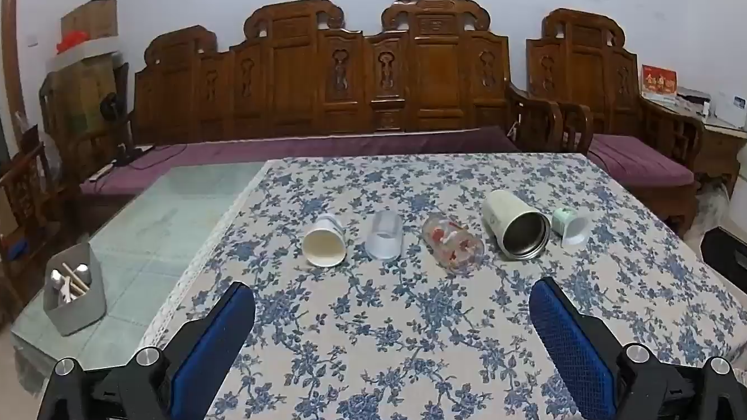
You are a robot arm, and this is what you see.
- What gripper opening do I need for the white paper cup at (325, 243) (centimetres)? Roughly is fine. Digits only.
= 8
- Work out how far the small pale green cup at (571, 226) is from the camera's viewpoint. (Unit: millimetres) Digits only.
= 559
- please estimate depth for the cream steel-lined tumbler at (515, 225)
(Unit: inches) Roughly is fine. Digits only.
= 21
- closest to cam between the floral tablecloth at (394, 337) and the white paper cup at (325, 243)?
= floral tablecloth
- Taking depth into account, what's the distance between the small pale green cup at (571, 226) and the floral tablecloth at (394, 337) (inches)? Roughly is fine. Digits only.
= 15
